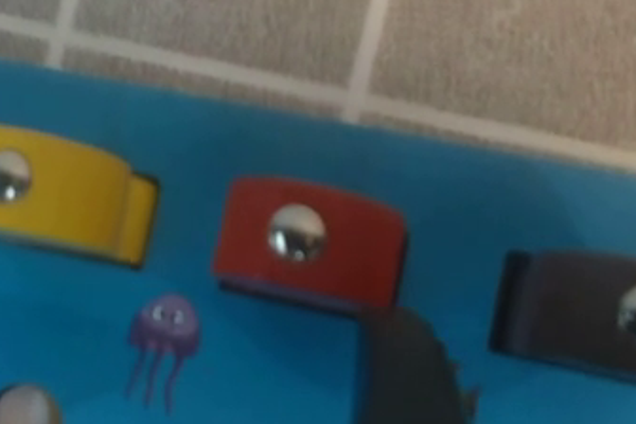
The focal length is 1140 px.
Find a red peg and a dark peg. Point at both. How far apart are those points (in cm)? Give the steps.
Red peg: pixel (309, 243), depth ≈ 13.6 cm
Dark peg: pixel (612, 317), depth ≈ 13.6 cm
Offset across the image ≈ 3.7 cm
Depth offset = 13.6 - 13.6 = 0.0 cm
Straight-line distance = √(offset across the image² + depth offset²) = √(3.7² + 0.0²) = 3.7 cm
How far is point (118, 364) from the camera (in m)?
0.166
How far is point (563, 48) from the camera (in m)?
0.167
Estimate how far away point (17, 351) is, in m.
0.169
